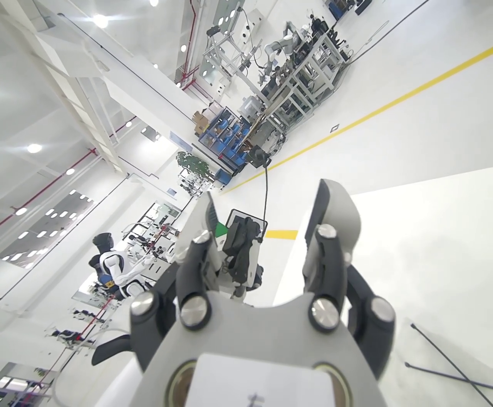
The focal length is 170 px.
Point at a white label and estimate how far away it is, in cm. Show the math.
Pixel: (223, 380)
Endpoints: (192, 380), (331, 380)
Apparent span = 331 - 192 = 139 px
Actual span ≈ 3.5 cm
Depth = focal length × actual span / apparent span = 170 × 3.5 / 139 = 4.3 cm
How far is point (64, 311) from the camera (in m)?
4.667
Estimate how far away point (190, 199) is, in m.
6.320
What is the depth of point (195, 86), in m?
6.348
